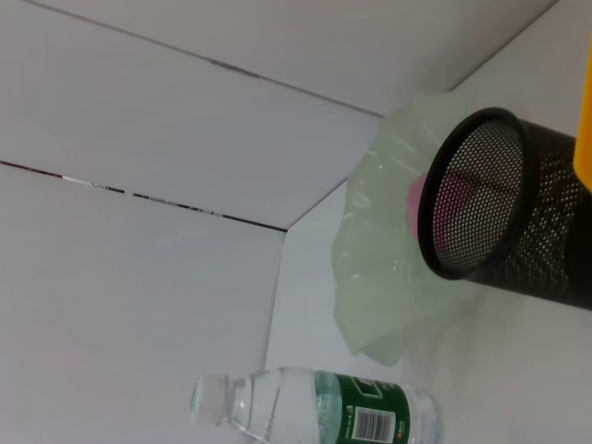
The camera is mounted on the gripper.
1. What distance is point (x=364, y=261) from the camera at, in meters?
about 0.515 m
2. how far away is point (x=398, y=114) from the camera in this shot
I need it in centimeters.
about 47.4 cm
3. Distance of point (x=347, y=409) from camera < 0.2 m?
no
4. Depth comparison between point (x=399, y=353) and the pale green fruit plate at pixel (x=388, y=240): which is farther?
the pale green fruit plate at pixel (x=388, y=240)
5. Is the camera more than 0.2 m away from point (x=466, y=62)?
yes
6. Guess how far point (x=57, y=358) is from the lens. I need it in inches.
about 30.3 in
